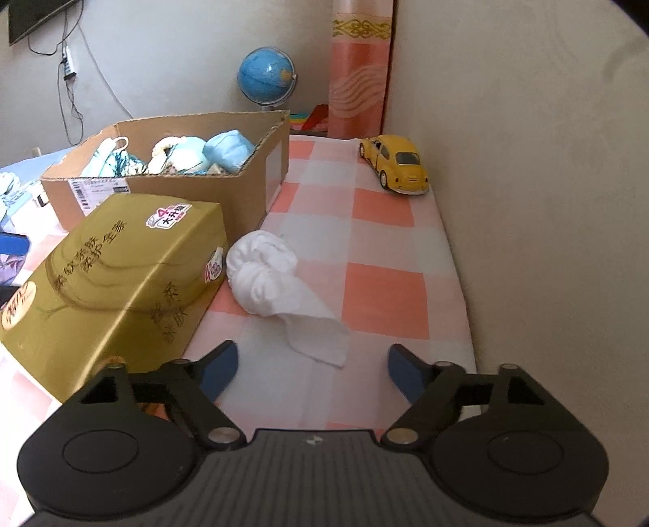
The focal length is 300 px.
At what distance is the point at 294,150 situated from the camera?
0.351 m

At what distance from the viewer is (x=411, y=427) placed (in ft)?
0.195

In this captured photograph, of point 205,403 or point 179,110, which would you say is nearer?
point 205,403

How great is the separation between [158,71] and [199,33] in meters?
0.254

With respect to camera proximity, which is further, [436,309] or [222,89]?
[222,89]

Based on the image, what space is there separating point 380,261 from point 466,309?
2.80 inches

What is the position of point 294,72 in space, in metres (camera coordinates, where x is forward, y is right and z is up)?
(0.852, -0.077, 0.696)

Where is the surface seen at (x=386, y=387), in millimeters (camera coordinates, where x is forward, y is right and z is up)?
(148, 36, -58)

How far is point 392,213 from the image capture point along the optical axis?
0.862 ft

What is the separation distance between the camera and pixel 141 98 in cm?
102.2

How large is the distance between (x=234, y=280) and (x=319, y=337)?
2.30 inches

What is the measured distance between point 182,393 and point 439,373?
7.9 cm

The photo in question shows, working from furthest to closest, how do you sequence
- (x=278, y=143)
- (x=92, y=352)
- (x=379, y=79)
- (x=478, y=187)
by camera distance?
(x=379, y=79) → (x=278, y=143) → (x=478, y=187) → (x=92, y=352)

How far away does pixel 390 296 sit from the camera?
0.193 metres

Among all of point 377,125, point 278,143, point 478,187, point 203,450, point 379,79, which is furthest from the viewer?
point 377,125

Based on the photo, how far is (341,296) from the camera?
0.191 m

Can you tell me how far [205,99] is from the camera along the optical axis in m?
1.046

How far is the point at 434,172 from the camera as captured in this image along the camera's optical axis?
0.296 m

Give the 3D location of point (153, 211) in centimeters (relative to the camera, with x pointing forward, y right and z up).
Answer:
(15.1, -9.3, 3.8)

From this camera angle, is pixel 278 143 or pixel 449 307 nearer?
pixel 449 307

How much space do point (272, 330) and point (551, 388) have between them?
14.8cm

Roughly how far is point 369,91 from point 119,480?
0.819m

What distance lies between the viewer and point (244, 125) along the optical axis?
0.269 meters
